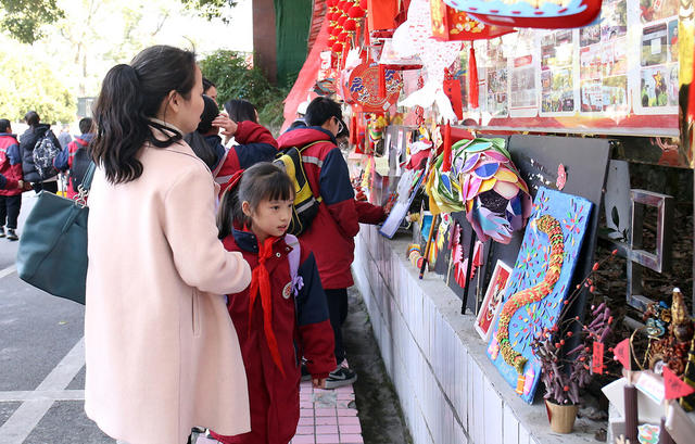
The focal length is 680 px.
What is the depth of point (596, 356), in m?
1.586
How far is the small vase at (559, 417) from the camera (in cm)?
176.1
